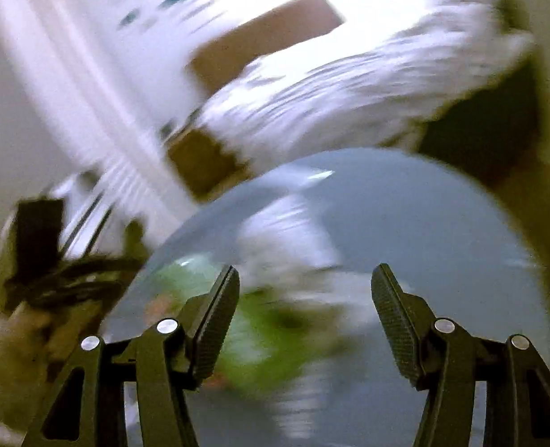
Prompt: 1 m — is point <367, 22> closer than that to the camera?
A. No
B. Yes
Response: A.

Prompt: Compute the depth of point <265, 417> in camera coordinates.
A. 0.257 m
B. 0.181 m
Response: B.

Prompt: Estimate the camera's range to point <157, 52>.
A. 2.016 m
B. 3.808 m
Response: A.

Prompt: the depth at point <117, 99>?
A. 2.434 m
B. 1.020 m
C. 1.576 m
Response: C.

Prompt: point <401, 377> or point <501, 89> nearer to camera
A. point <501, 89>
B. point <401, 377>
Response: B.

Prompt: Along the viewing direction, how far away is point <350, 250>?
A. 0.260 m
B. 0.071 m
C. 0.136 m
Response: A.

